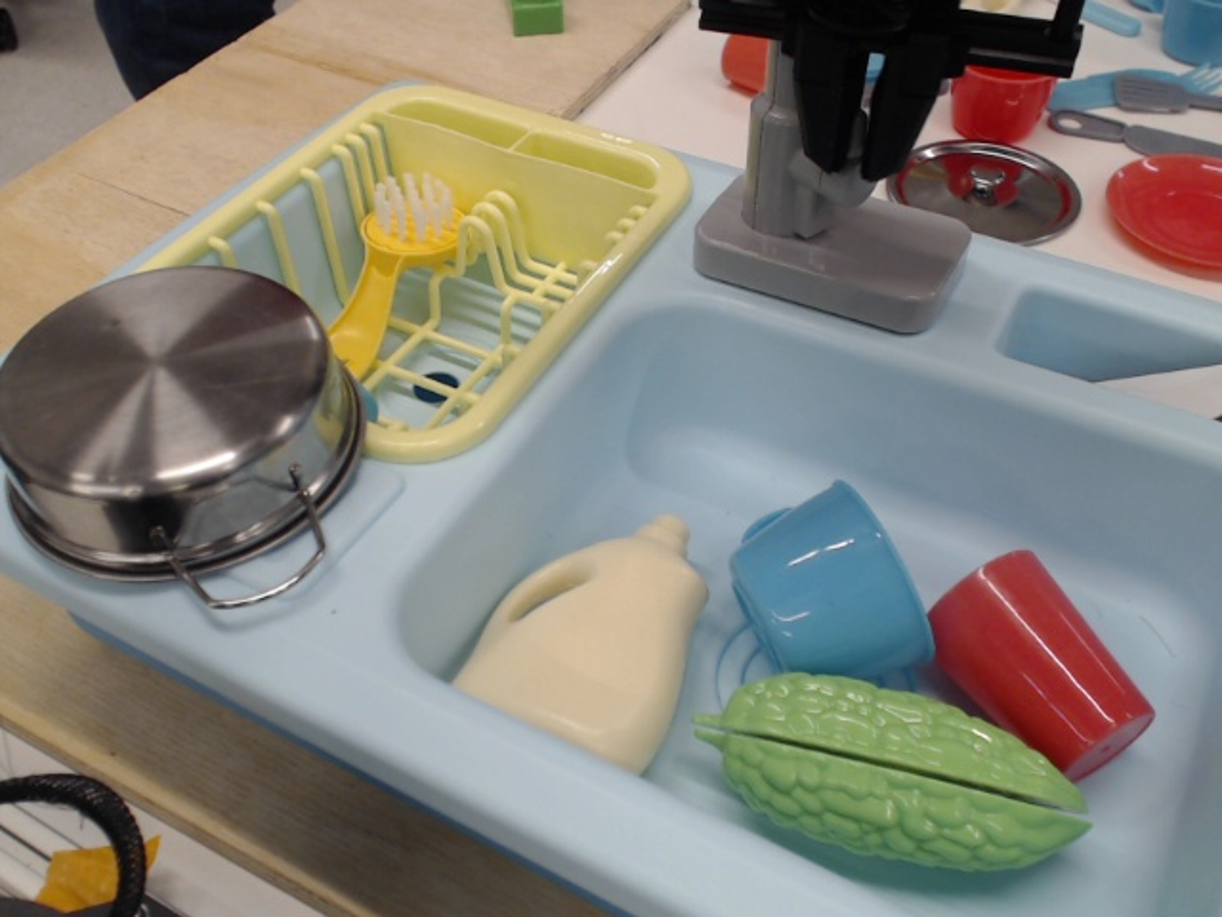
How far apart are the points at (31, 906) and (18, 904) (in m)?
0.003
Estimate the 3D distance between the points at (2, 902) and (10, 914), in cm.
0.4
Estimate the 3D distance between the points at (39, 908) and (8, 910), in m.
0.007
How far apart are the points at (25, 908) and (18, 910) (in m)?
0.002
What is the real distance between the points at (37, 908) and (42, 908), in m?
0.001
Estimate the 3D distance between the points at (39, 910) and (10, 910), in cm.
0.6
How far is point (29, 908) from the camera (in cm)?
25.9
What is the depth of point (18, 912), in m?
0.258
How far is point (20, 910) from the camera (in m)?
0.258
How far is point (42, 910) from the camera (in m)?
0.258
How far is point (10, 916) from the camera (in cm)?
25.8
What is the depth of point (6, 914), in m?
0.258
